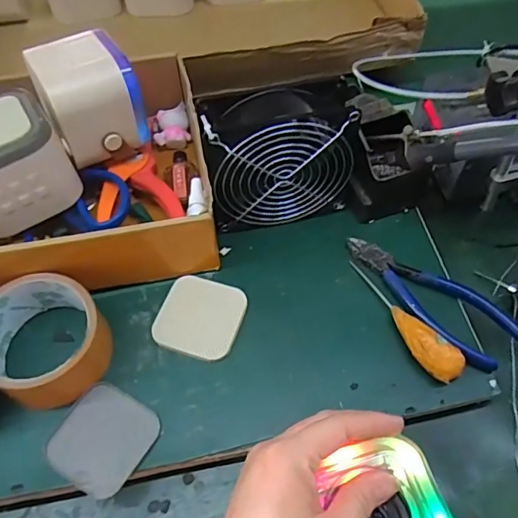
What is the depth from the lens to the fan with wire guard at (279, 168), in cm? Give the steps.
Edge pixels: (198, 117), (361, 117)
True span parallel to the image plane ≈ 13.8 cm
Span in the image = 361 - 198 = 163 px
Focal length ≈ 500 px
Depth = focal length * true span / span in the image = 500 * 13.8 / 163 = 42.3 cm
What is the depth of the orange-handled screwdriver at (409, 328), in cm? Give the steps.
Edge pixels: (349, 263), (465, 361)
True span parallel to the image plane ≈ 12.1 cm
Span in the image = sqrt((465 - 349)^2 + (361 - 263)^2) = 152 px
Depth = focal length * true span / span in the image = 500 * 12.1 / 152 = 39.8 cm
